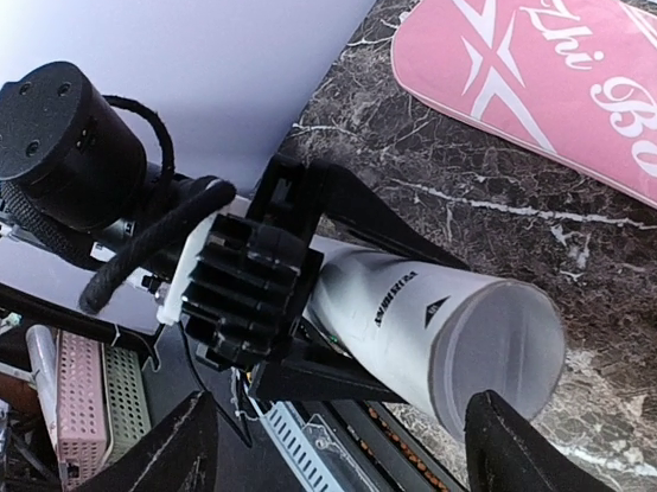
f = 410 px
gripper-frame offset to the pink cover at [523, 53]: right: 18.9 cm, up: 7.2 cm, forward: 34.4 cm
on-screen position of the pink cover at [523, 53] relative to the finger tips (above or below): above
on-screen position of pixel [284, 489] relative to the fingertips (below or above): below
